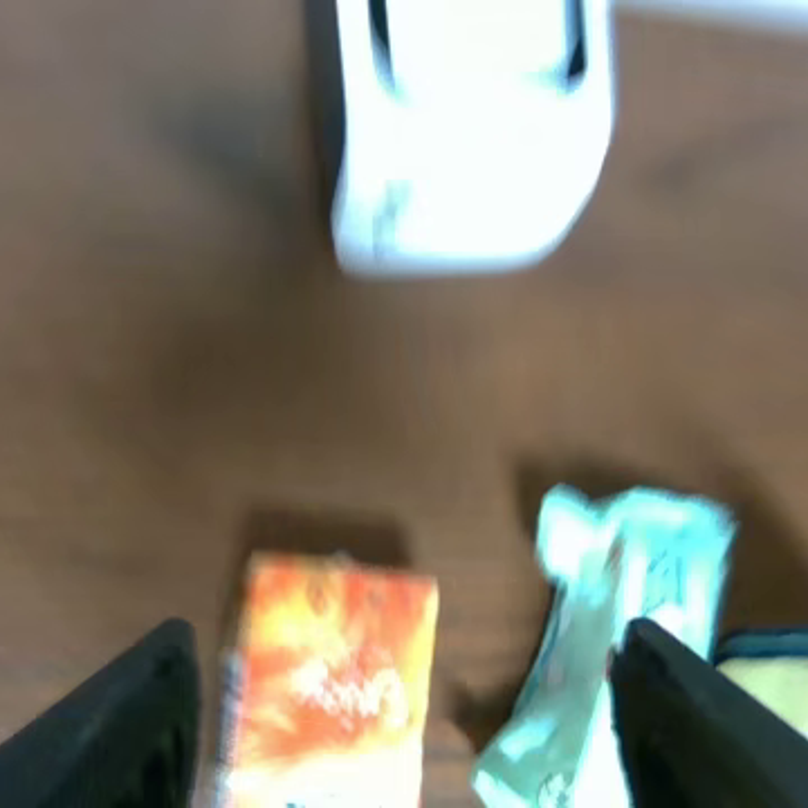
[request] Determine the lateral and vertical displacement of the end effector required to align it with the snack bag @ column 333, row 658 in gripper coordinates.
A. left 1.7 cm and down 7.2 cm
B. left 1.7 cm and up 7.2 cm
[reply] A.
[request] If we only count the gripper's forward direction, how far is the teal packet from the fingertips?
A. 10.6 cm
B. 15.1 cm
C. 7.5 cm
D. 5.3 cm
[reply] A.
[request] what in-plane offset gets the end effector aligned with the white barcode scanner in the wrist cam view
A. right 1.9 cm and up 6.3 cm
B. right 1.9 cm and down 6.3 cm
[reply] A.
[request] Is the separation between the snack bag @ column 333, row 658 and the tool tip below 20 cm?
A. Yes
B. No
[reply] A.
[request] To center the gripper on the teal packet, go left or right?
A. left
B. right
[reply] B.
